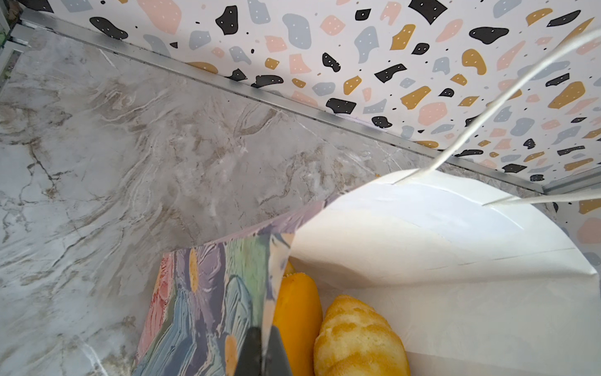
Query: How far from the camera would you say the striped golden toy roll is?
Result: about 18.7 cm
